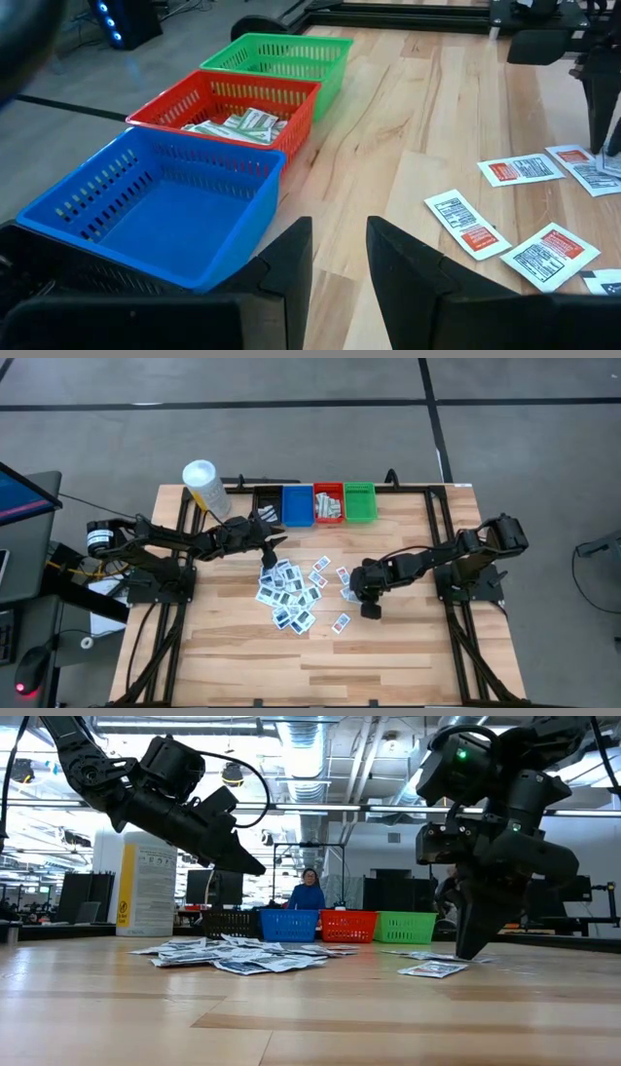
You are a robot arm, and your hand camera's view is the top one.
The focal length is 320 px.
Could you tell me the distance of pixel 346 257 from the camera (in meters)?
0.229

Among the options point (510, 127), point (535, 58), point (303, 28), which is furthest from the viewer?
point (303, 28)

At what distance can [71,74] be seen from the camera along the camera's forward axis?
273.6cm

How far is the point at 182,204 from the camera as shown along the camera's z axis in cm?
27.6

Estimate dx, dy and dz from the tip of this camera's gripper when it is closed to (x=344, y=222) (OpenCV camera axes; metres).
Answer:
(0.015, 0.017, 0.142)

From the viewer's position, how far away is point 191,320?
0.035m

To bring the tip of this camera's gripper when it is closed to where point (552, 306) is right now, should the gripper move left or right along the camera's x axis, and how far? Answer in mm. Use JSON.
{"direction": "right", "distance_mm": 17}

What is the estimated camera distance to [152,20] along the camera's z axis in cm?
318.8

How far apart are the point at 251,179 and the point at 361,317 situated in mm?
132

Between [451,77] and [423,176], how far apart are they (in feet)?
0.640

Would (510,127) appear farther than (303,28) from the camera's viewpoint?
No

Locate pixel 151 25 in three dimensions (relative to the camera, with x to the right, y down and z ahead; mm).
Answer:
(-1658, -1559, 3191)

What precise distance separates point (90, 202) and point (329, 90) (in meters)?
0.251

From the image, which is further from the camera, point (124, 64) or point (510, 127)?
point (124, 64)

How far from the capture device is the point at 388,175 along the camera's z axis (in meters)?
0.286

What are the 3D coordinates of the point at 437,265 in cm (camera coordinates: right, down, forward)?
(2.8, 1.9, 6.9)

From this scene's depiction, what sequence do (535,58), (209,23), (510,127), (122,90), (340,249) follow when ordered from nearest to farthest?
1. (340,249)
2. (535,58)
3. (510,127)
4. (122,90)
5. (209,23)

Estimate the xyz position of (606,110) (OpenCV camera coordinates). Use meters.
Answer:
(0.250, -0.057, 0.264)

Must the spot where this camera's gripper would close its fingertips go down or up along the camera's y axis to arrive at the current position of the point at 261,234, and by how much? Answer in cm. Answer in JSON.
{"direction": "down", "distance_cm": 2.5}

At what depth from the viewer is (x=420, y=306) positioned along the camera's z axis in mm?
66

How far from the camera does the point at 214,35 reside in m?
3.130

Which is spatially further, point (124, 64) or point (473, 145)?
point (124, 64)

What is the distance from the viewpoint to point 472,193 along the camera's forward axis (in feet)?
0.857

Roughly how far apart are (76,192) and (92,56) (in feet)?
11.747

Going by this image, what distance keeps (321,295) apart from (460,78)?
1.096ft

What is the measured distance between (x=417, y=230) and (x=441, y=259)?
0.176m

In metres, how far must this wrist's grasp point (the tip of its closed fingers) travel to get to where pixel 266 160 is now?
0.138
